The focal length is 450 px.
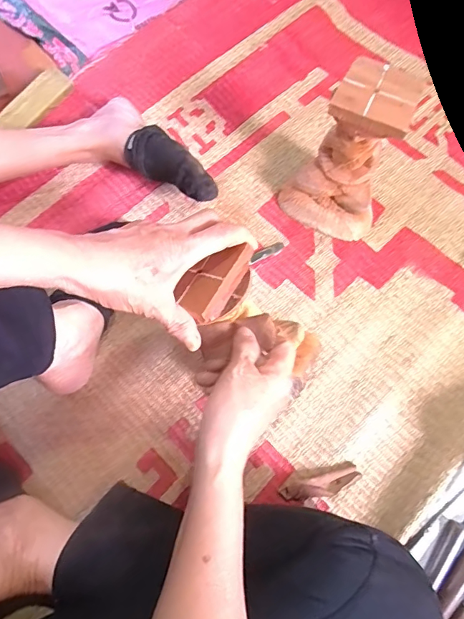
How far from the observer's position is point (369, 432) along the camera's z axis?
0.49 meters

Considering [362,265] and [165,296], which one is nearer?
[165,296]

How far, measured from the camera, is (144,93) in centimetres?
64.0

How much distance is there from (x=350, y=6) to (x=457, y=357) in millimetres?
572

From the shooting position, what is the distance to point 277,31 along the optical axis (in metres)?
0.67

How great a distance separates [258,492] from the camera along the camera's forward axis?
47.3cm

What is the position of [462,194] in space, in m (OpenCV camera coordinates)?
(0.305, -0.152, 0.594)

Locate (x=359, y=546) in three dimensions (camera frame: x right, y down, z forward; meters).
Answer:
(0.100, 0.185, 0.352)

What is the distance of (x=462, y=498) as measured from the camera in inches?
18.10

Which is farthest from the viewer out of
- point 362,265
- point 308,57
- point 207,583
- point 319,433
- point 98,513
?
point 308,57

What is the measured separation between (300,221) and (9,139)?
0.38 meters

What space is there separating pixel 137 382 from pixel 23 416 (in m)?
0.13

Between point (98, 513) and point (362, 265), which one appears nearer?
point (98, 513)

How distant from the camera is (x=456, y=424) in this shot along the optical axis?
0.48 meters

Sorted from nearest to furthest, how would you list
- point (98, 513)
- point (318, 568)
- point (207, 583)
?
point (207, 583) < point (318, 568) < point (98, 513)

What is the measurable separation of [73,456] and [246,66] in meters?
0.57

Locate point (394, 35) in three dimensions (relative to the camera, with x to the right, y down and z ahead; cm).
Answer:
(25.3, -42.6, 69.7)

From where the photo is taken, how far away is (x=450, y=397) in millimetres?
502

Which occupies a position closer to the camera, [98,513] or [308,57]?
[98,513]

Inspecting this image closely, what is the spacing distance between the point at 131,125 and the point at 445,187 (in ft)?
1.36

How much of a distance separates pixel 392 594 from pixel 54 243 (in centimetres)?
34.8

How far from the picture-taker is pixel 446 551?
0.44 metres

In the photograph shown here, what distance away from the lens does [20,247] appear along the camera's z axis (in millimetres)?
288
